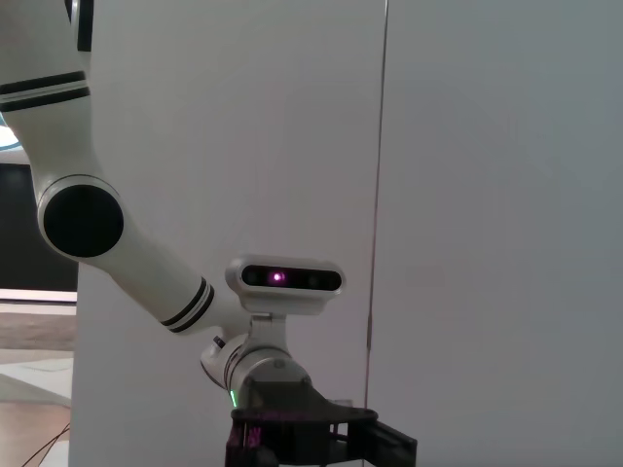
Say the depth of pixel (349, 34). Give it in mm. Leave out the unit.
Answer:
802
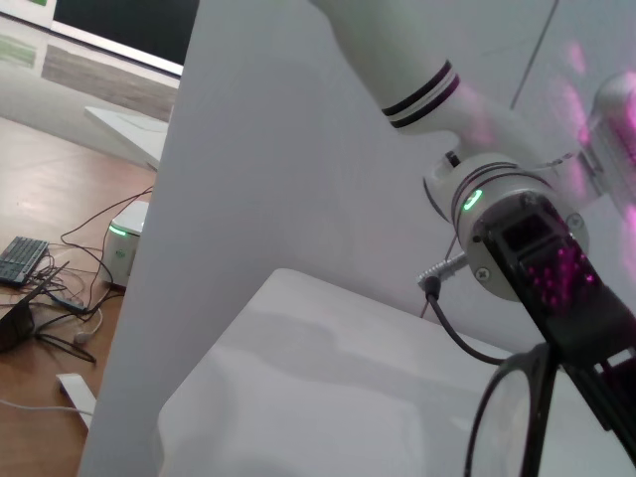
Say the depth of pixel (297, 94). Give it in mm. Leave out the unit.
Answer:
687
